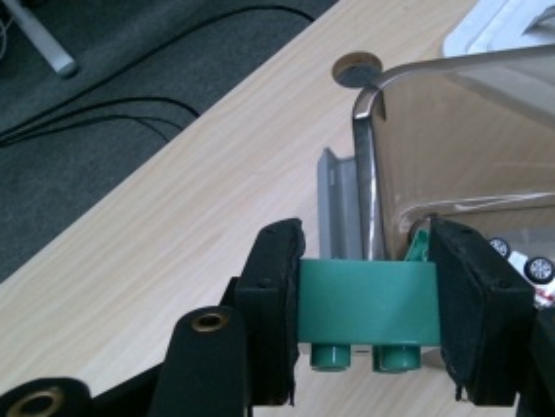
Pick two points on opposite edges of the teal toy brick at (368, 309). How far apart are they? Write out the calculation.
Physical span ≈ 1.8 cm
Opposite edges: (368, 343), (370, 261)
Apparent span = √((370 − 368)² + (343 − 261)²) = 82 px
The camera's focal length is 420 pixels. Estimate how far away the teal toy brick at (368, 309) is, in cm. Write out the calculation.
Distance = focal length × physical span ÷ apparent span = 420 × 1.8 ÷ 82 = 9.2 cm
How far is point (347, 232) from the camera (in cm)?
21.7
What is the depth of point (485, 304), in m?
0.074
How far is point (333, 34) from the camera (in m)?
0.441
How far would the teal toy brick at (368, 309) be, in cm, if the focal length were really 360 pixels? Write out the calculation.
Distance = focal length × physical span ÷ apparent span = 360 × 1.8 ÷ 82 = 7.9 cm
